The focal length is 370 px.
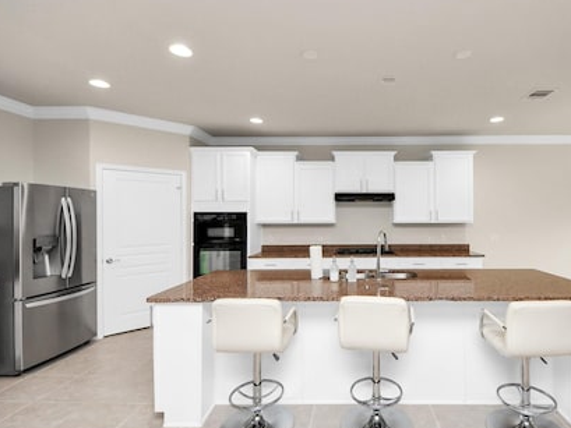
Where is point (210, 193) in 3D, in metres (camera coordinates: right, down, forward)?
(-0.93, -0.28, 5.09)

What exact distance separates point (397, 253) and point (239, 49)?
133 inches

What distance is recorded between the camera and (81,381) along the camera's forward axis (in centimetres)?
345

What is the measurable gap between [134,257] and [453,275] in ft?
12.0

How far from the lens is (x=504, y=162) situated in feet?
16.3

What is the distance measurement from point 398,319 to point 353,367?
0.82m

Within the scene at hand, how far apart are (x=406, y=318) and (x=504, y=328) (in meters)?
0.60

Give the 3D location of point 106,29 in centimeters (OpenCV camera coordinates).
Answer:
(-111, -118, 260)

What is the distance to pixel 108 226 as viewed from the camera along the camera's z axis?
181 inches

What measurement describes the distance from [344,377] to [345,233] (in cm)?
292

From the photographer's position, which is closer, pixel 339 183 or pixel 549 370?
pixel 549 370

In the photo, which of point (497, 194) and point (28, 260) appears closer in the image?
point (28, 260)

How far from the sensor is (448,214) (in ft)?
15.7

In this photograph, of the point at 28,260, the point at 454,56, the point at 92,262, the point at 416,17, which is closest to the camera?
the point at 416,17

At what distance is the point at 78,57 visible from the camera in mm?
3108

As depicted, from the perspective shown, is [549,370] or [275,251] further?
[275,251]

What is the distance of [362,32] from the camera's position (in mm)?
2317

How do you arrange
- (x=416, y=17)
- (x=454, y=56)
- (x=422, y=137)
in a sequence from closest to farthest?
(x=416, y=17) → (x=454, y=56) → (x=422, y=137)

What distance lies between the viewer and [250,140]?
564 cm

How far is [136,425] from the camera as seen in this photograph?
2.66 meters

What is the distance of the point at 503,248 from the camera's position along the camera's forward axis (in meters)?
4.97

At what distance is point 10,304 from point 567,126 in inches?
250

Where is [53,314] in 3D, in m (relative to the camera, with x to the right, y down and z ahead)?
(-2.10, 0.94, 3.90)
